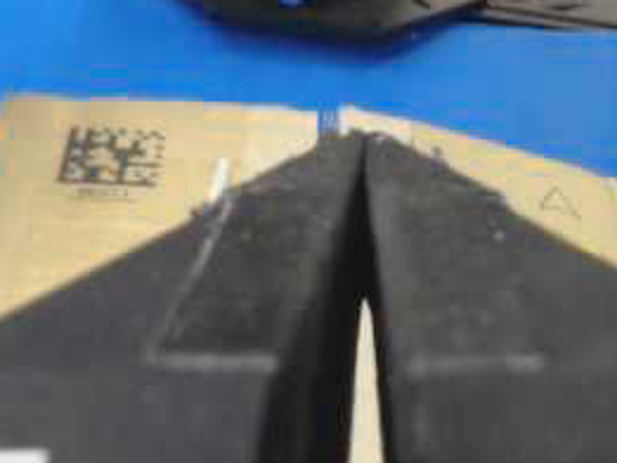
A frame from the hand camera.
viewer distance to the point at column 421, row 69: 77.6 cm
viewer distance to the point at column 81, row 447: 7.2 cm
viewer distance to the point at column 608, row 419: 7.3 cm
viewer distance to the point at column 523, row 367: 7.6 cm
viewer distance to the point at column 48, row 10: 76.9 cm
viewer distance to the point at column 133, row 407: 7.4 cm
